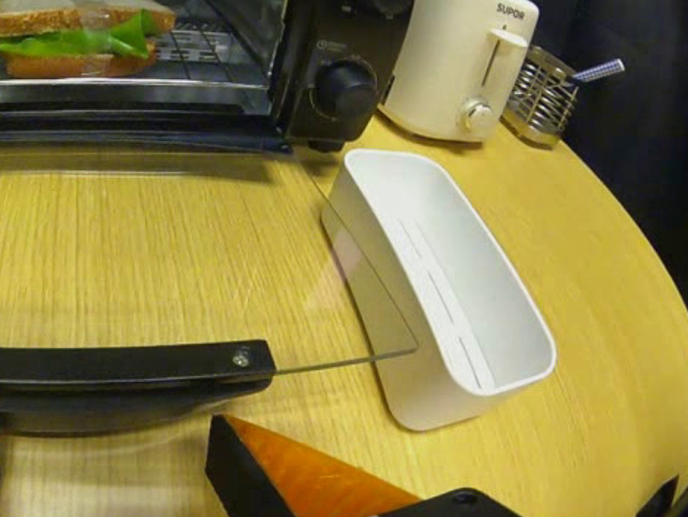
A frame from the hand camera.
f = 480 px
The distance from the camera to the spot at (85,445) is 133 millimeters.
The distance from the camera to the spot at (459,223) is 235 millimeters.
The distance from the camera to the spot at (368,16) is 215 millimeters.
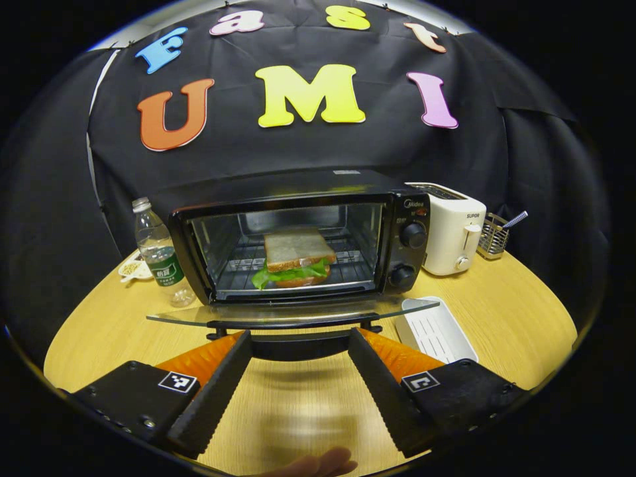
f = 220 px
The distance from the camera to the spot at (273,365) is 209 millimeters.
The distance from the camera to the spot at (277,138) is 545 millimeters.
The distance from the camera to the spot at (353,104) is 516 millimeters.
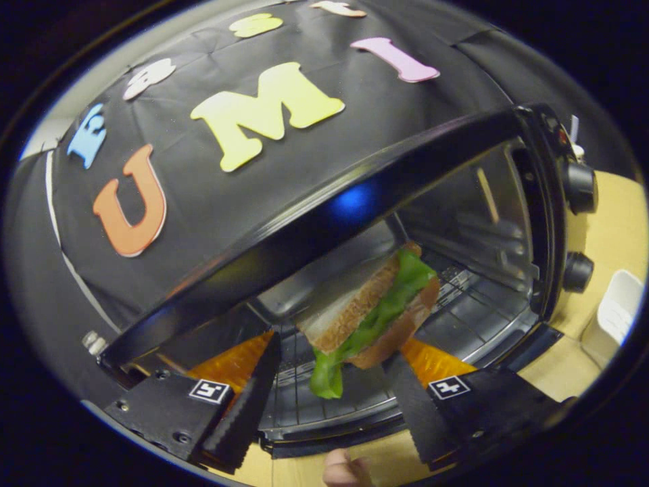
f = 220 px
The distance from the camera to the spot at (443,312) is 170 millimeters.
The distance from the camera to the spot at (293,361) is 199 millimeters.
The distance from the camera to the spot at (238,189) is 470 millimeters.
